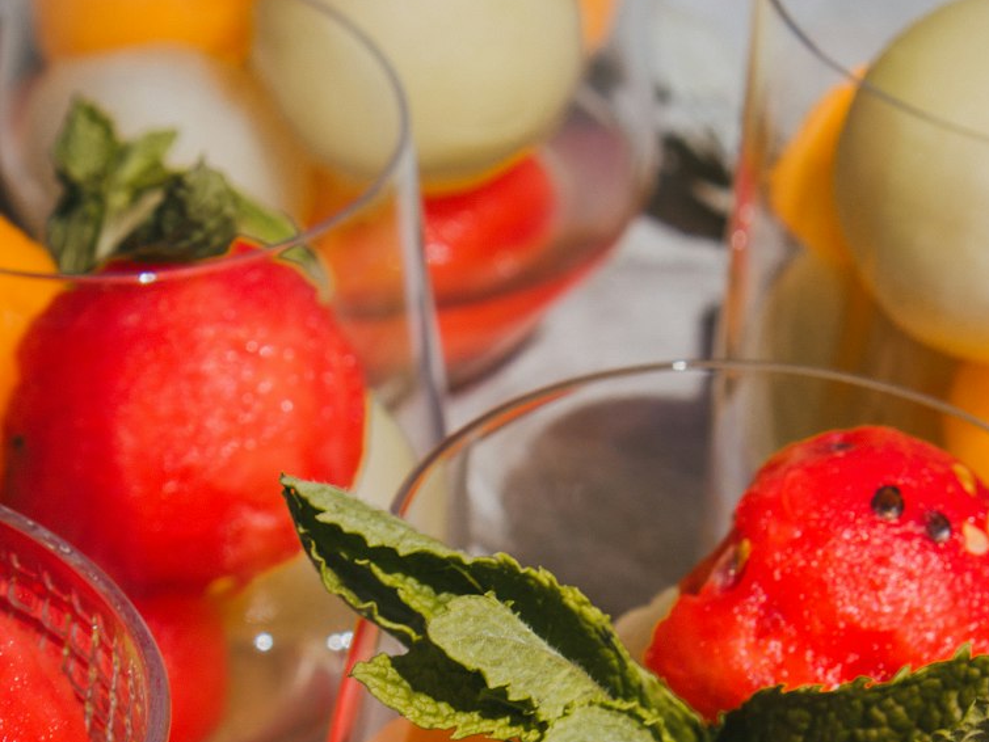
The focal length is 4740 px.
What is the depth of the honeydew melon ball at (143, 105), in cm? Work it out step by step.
Edges: (24, 159), (306, 168)
Physical size: about 2.7 cm
Apparent size = sqrt((306 - 24)^2 + (168 - 159)^2) = 282 px
Depth = focal length * physical size / apparent size = 4740 * 2.7 / 282 = 45.4 cm
